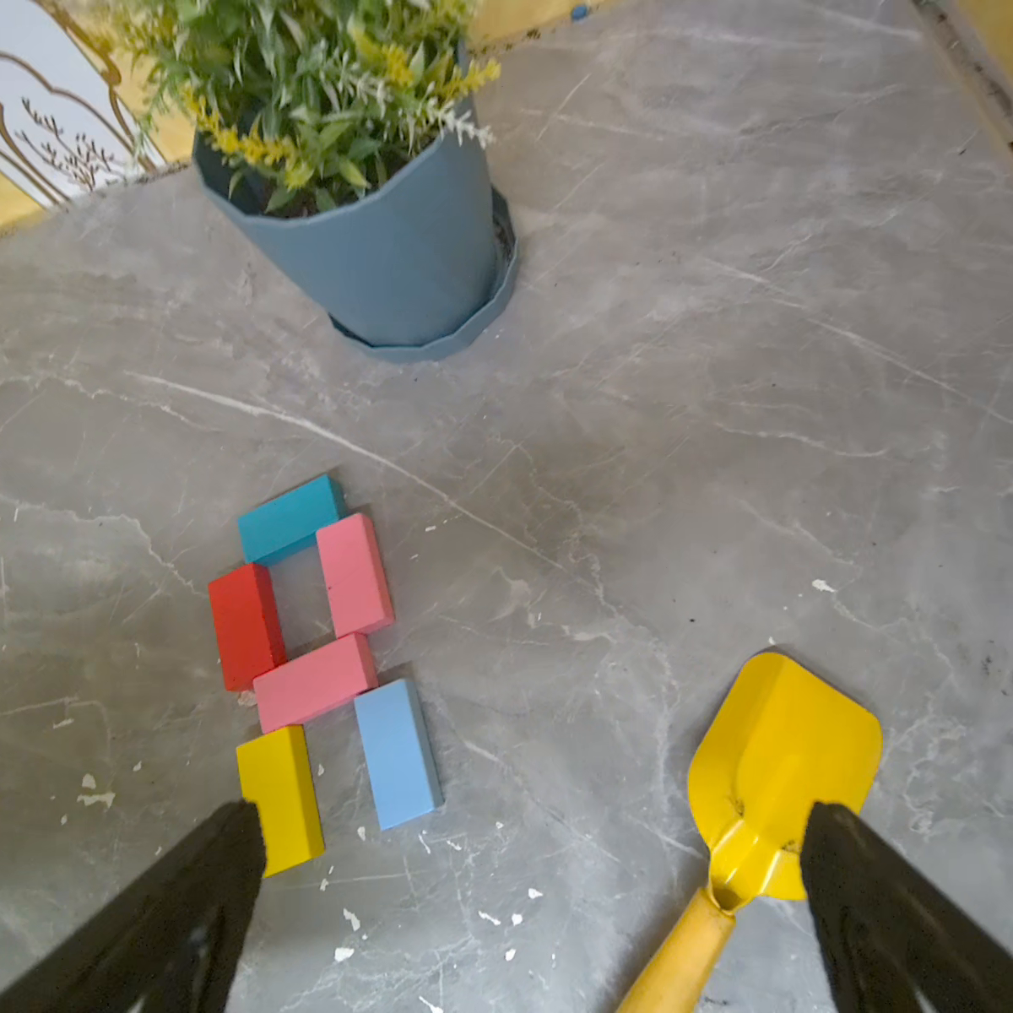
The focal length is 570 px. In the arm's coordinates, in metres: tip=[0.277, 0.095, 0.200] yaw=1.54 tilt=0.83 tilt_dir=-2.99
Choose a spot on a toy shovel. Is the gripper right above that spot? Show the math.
Toy shovel: pixel (783, 755)
Where the gripper would land: (599, 766)
Offset right in the image ≈ 0.081 m
Offset up in the image ≈ 0.006 m
Image right, in the arm's axes = (cos(yaw), sin(yaw)) = (cos(1.54), sin(1.54)) = (0.031, 1.000)
Image up, in the arm's axes = (-sin(yaw), cos(yaw)) = (-1.000, 0.031)
Move = offset right * image right + offset up * image up = 0.081 * (0.031, 1.000) + 0.006 * (-1.000, 0.031) = (-0.003, 0.081) m
New position = tip + move = (0.277, 0.095) + (-0.003, 0.081) = (0.274, 0.176) m
Length of the move = sqrt((-0.003)^2 + 0.081^2) = 0.081 m
Lined up (within 0.02 m)? 0.081 >= 0.02, so no
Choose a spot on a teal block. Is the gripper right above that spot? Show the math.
Teal block: pixel (290, 518)
Where the gripper would land: (599, 766)
Offset right in the image ≈ -0.172 m
Offset up in the image ≈ 0.123 m
Image right, in the arm's axes = (cos(yaw), sin(yaw)) = (cos(1.54), sin(1.54)) = (0.031, 1.000)
Image up, in the arm's axes = (-sin(yaw), cos(yaw)) = (-1.000, 0.031)
Move = offset right * image right + offset up * image up = -0.172 * (0.031, 1.000) + 0.123 * (-1.000, 0.031) = (-0.128, -0.168) m
New position = tip + move = (0.277, 0.095) + (-0.128, -0.168) = (0.149, -0.073) m
Length of the move = sqrt((-0.128)^2 + (-0.168)^2) = 0.211 m
Lined up (within 0.02 m)? 0.211 >= 0.02, so no
